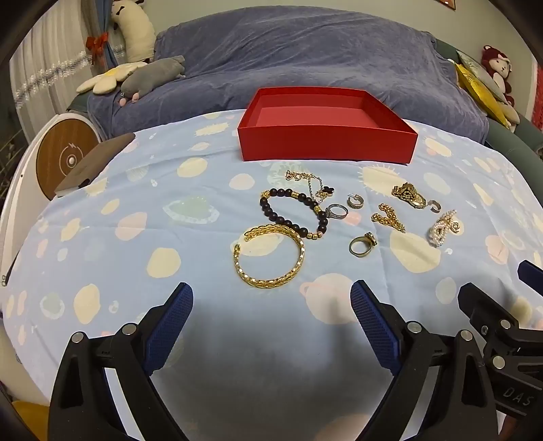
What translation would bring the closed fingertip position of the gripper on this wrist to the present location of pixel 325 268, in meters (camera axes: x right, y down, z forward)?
(0.042, -0.003, 0.030)

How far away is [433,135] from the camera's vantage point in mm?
335

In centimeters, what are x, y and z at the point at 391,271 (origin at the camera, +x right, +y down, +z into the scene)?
(9.8, 3.6, 15.2)

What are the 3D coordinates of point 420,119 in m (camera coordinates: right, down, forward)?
(0.662, -0.484, 0.673)

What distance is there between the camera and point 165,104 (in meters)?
0.754

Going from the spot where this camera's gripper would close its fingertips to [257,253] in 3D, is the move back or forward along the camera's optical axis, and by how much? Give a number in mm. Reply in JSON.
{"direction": "forward", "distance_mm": 43}

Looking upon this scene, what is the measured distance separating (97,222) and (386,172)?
39.3cm

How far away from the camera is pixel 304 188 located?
22.5 centimetres

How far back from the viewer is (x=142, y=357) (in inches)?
2.22

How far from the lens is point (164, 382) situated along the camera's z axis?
0.103 m

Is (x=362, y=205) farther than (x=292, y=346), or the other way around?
(x=362, y=205)

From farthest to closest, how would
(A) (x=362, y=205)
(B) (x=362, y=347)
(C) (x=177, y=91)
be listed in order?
(C) (x=177, y=91), (A) (x=362, y=205), (B) (x=362, y=347)

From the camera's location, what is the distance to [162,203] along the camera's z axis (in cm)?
22.6

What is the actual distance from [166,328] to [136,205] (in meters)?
0.211

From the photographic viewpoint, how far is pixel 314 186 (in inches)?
8.95

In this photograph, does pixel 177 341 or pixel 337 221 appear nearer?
pixel 177 341

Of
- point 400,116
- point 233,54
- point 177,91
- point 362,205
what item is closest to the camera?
point 362,205

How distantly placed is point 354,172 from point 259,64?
1.066 metres

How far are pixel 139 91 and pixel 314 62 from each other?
947 millimetres

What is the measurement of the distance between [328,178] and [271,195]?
7.1 cm

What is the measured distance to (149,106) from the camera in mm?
759

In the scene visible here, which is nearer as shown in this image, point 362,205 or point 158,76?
point 362,205

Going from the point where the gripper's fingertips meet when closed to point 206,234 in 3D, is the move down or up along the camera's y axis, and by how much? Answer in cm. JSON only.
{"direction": "up", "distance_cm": 2.9}

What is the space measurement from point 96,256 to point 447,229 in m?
0.393

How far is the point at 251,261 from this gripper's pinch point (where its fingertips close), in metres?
0.043

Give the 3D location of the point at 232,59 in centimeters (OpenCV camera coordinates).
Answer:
(-23.6, -98.9, 92.7)

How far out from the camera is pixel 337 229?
0.186 meters
